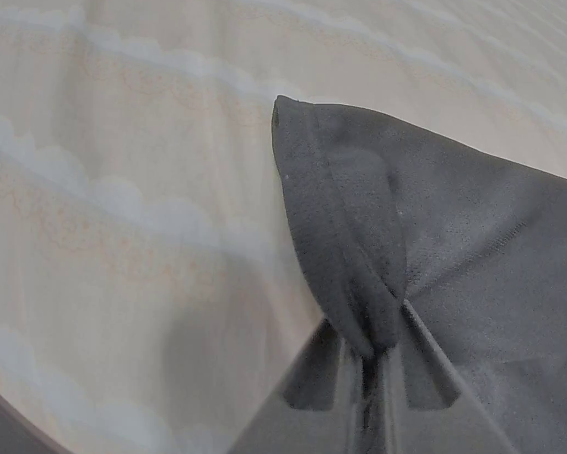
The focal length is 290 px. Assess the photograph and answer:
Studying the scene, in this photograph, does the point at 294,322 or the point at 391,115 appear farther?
the point at 391,115

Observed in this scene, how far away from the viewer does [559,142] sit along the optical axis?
14.8 cm

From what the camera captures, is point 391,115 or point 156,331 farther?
point 391,115

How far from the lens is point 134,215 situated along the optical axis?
11.2 centimetres

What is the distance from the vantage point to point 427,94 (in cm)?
14.6

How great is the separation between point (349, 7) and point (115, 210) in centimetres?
19.2

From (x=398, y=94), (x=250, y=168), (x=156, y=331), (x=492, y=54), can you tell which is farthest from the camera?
(x=492, y=54)

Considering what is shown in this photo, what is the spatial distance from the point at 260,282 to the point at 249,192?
3.6cm

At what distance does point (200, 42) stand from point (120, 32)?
5.1cm

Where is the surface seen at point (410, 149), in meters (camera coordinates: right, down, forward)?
(0.063, -0.038, 0.130)

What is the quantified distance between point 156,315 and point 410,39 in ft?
0.71

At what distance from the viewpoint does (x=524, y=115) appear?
0.499ft

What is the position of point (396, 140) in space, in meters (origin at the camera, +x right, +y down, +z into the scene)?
(0.055, -0.042, 0.130)

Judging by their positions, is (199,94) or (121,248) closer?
(121,248)

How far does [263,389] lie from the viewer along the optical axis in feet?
0.32

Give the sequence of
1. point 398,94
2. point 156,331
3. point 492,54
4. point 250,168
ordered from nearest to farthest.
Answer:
point 156,331, point 250,168, point 398,94, point 492,54

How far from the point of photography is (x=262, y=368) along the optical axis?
0.330ft

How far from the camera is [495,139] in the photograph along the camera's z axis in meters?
0.14

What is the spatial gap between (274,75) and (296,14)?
6.1 centimetres

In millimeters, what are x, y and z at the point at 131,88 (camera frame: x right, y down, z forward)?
(-78, -62, 127)

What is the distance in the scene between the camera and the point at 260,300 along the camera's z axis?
0.11 m

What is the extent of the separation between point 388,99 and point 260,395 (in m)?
0.15

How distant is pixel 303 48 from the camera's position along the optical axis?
14.6 cm
